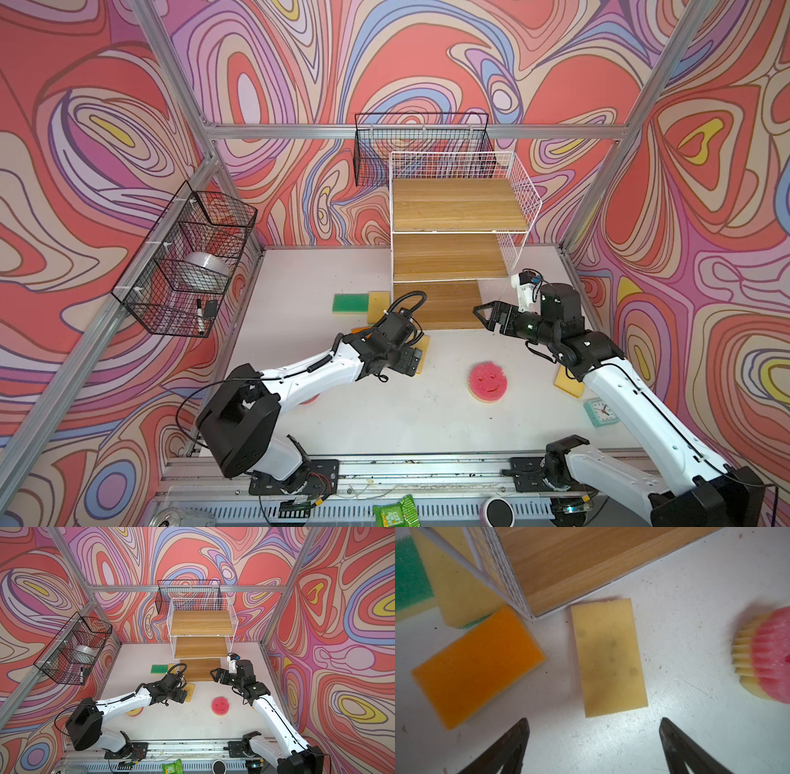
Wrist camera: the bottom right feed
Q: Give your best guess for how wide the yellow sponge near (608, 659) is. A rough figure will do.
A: Just about 7 cm.
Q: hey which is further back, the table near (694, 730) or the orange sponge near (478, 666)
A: The table is the farther one.
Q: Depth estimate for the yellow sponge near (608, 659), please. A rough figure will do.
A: About 16 cm from the camera.
